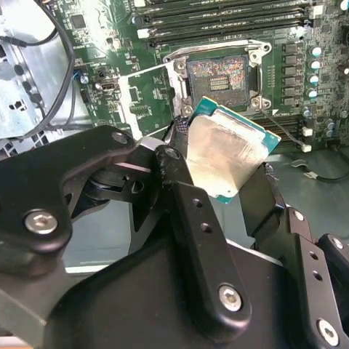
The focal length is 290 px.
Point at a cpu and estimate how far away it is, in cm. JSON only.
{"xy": [224, 149], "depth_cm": 14.4}
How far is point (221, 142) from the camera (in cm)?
14.2
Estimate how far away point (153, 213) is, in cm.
9.7
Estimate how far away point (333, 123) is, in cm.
30.4
